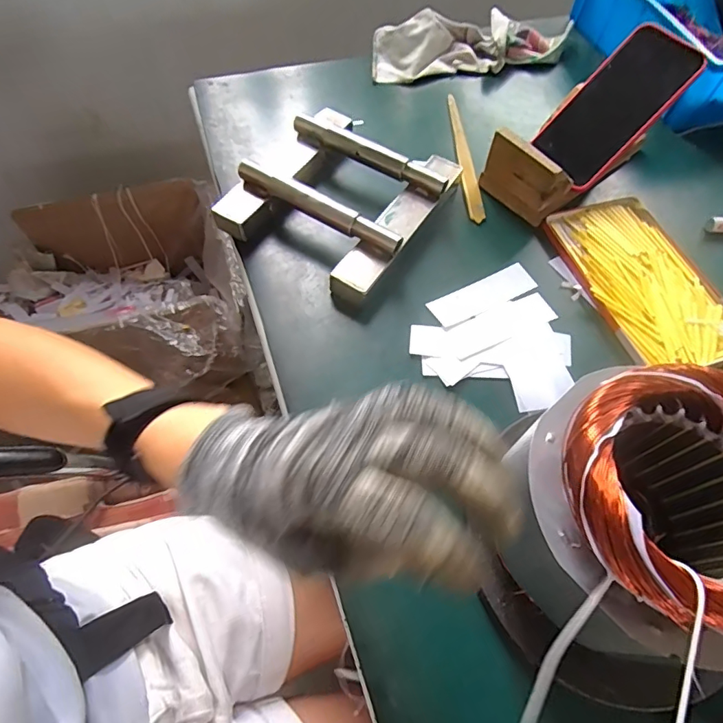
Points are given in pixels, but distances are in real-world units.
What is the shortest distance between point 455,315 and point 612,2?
52.4 centimetres

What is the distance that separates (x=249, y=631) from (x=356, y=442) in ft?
1.135

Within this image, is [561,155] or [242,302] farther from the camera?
[242,302]

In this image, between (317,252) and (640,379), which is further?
(317,252)

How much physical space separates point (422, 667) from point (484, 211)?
415mm

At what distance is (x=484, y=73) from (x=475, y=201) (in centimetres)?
24.5

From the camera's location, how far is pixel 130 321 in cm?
77.1

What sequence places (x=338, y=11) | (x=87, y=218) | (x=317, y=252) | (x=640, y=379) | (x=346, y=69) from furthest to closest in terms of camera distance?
(x=338, y=11)
(x=87, y=218)
(x=346, y=69)
(x=317, y=252)
(x=640, y=379)

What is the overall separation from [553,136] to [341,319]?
1.018 feet

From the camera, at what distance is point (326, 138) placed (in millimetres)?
496

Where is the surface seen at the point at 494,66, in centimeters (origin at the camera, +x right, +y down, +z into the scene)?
(17.4, -38.6, 61.9)

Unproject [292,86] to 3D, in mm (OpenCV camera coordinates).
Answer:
(-86, -344, 592)

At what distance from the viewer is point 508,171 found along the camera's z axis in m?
0.482

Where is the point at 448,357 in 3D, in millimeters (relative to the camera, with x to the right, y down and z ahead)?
(76, -4, 414)

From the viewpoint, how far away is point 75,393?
264mm

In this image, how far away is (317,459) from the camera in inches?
7.27

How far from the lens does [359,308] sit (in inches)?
17.01

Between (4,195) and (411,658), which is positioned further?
(4,195)

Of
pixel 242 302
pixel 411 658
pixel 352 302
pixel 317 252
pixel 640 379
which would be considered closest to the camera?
pixel 640 379

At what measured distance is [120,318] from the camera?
782 millimetres

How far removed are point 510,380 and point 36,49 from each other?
37.54 inches

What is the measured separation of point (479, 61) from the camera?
2.017ft

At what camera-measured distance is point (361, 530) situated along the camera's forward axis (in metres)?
0.169
